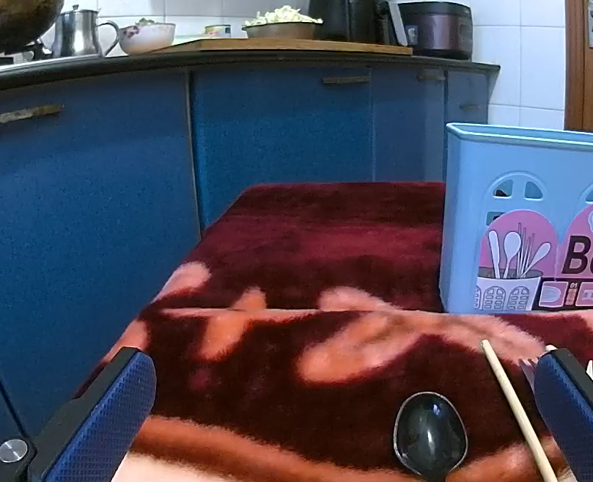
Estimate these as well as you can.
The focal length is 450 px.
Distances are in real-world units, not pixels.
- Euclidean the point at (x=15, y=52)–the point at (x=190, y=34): 58.9 centimeters.
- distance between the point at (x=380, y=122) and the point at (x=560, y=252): 81.2 centimeters.
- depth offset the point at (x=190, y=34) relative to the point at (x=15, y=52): 49.7 centimeters.
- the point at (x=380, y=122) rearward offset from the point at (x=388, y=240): 61.5 centimeters.
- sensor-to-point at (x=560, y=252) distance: 24.5 centimeters.
